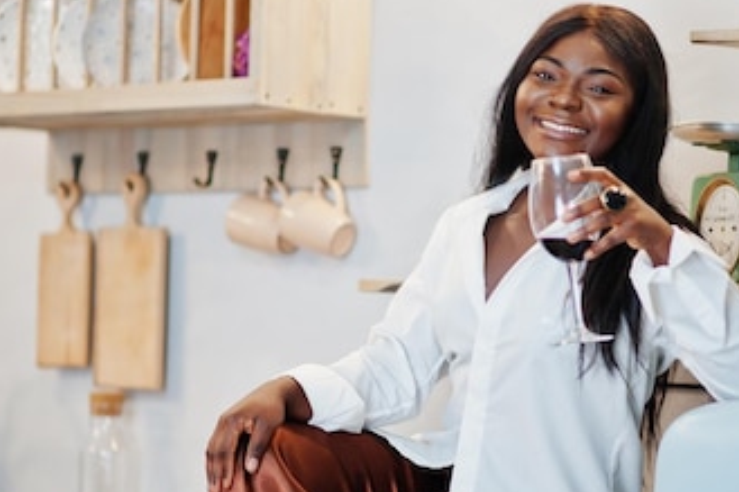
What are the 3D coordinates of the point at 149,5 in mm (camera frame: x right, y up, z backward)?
(-387, 423, -3680)

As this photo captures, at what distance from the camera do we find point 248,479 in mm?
2788

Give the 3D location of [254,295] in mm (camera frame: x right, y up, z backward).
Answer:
(-208, -90, -3781)

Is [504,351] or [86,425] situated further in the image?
[86,425]

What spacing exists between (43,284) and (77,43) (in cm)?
54

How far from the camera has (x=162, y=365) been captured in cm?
386

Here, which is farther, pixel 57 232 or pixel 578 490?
pixel 57 232

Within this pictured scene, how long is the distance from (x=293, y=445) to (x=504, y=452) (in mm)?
292

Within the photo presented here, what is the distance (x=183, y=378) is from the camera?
386 cm

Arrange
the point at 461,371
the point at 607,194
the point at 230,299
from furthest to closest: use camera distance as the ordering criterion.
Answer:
the point at 230,299 → the point at 461,371 → the point at 607,194

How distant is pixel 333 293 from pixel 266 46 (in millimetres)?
497

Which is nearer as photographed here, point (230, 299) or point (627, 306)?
point (627, 306)

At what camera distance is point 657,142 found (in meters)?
2.90

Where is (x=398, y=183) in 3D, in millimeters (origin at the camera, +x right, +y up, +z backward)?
(51, 109, -3601)

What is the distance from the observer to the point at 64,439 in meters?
4.04

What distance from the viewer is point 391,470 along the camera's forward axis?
302 centimetres

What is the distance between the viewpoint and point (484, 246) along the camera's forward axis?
9.73 feet

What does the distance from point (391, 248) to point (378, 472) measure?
0.70 m

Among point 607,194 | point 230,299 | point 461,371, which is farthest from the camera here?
point 230,299

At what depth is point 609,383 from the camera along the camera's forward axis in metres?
2.80

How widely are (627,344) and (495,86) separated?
0.82 metres

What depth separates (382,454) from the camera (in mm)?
3016

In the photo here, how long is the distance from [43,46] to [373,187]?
0.66m
